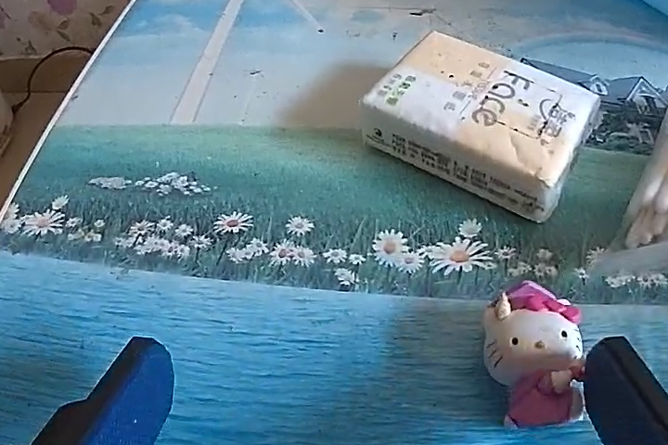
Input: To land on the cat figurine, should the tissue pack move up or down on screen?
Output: down
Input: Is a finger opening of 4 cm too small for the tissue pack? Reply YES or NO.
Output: YES
